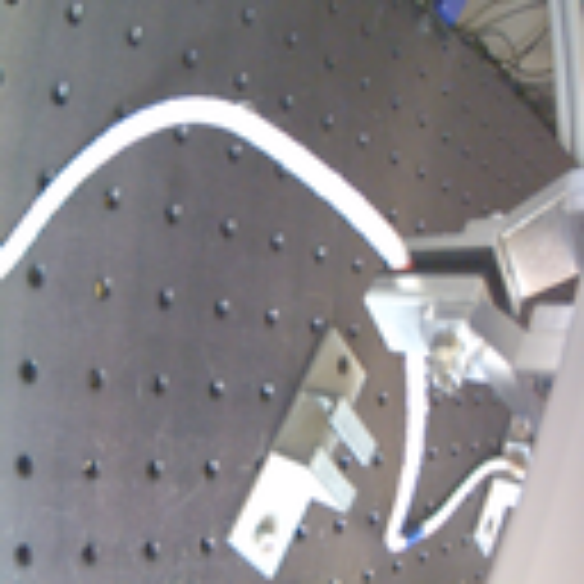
1. Could you check which is nearer to the camera, pixel (38, 349) or pixel (244, 93)? Return JSON.
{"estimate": "pixel (38, 349)"}
2. Distance from camera: which is greater, pixel (426, 453) or pixel (184, 426)? Return JSON.
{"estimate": "pixel (426, 453)"}
3. Is pixel (61, 244) located more distant from the camera compared to pixel (394, 139)? Return JSON.
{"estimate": false}
4. distance from camera to pixel (102, 394)? Measure in cm. A rough figure will do. Return JSON.
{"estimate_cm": 16}
